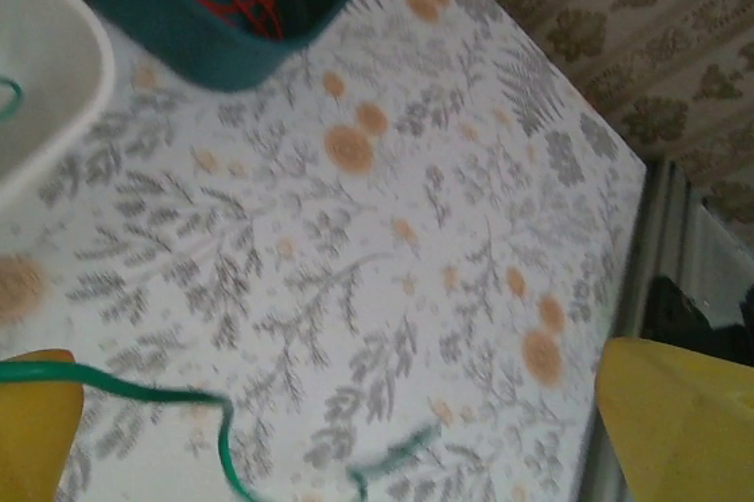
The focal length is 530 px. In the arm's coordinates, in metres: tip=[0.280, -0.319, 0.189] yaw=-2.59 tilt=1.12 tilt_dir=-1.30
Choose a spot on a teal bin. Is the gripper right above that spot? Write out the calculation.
Teal bin: at (229, 45)
Spot straight below the gripper: (132, 463)
Gap right in the image ≈ -0.001 m
Gap up in the image ≈ 0.189 m
Image right, in the arm's axes = (cos(yaw), sin(yaw)) = (cos(-2.59), sin(-2.59)) = (-0.852, -0.524)
Image up, in the arm's axes = (-sin(yaw), cos(yaw)) = (0.524, -0.852)
Move = gap right * image right + gap up * image up = -0.001 * (-0.852, -0.524) + 0.189 * (0.524, -0.852) = (0.100, -0.161) m
Target = tip + move = (0.280, -0.319) + (0.100, -0.161) = (0.380, -0.480) m
Length of the move = sqrt(0.100^2 + (-0.161)^2) = 0.190 m
Lined up (within 0.02 m)? 0.190 >= 0.02, so no
